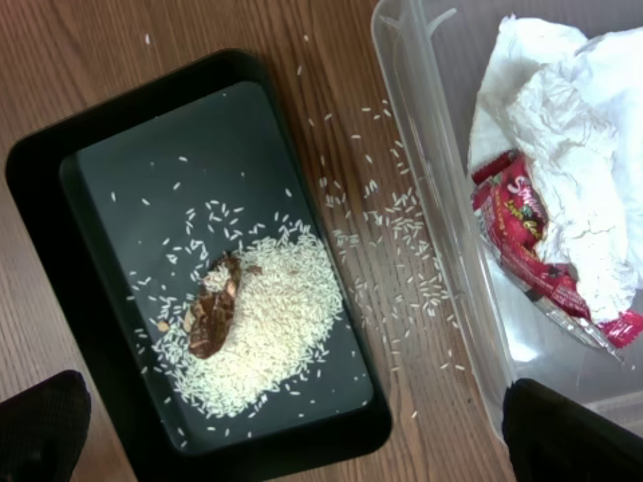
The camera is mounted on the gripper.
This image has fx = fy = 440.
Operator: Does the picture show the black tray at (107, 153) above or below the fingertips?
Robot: above
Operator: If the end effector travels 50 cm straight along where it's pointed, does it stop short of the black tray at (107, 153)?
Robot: nope
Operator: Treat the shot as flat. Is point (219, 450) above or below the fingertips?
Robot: below
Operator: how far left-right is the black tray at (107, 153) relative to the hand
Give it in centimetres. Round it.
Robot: 14 to the left
